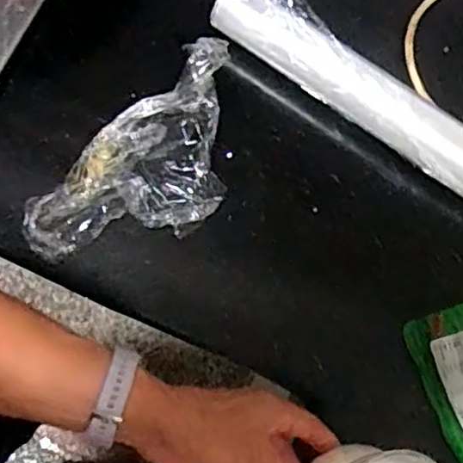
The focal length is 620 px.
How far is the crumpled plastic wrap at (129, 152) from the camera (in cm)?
52.3
